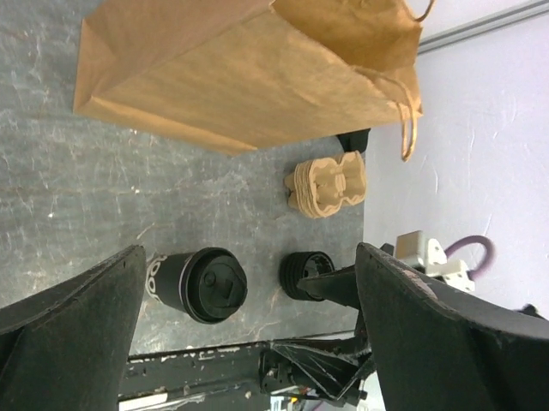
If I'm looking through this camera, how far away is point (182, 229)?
53 centimeters
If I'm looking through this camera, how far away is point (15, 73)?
38 centimeters
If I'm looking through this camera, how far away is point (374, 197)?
99 centimeters
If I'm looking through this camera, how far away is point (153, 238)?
49 centimeters
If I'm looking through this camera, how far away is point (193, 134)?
49 centimeters
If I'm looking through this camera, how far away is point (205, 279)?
40 centimeters
